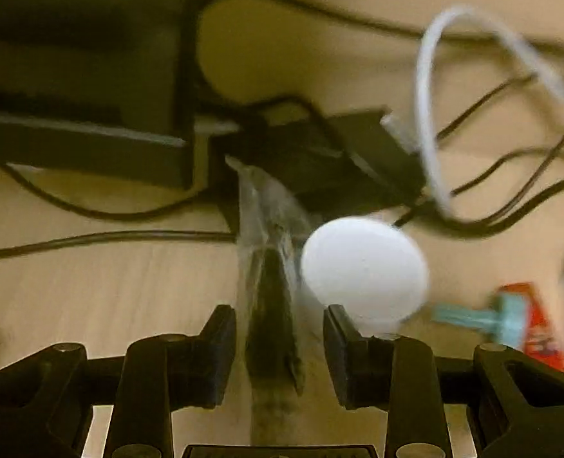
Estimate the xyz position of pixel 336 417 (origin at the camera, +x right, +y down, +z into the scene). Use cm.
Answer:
(2.2, 7.8, 18.8)

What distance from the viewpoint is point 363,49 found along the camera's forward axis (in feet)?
0.83

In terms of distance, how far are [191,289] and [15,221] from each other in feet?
0.34

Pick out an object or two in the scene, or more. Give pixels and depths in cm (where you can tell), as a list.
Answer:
- clear plastic bag [272,289]
- white jar [362,274]: 19.0 cm

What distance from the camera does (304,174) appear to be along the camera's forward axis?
23.5 centimetres

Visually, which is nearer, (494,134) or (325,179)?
(325,179)

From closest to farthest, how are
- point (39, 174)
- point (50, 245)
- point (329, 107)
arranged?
point (50, 245), point (39, 174), point (329, 107)

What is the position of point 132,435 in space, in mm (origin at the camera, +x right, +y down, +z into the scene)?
(-22, 32, 67)

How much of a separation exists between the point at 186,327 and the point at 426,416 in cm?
15.1

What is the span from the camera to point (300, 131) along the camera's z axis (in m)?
0.25

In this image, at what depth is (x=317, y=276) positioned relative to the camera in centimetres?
18.6

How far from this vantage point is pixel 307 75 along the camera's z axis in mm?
270

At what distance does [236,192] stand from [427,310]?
11.0cm

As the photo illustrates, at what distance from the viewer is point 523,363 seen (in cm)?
8.3

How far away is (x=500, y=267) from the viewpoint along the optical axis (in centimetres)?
25.1

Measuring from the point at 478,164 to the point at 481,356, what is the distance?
24.3cm

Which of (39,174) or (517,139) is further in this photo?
(517,139)

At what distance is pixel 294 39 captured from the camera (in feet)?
0.83
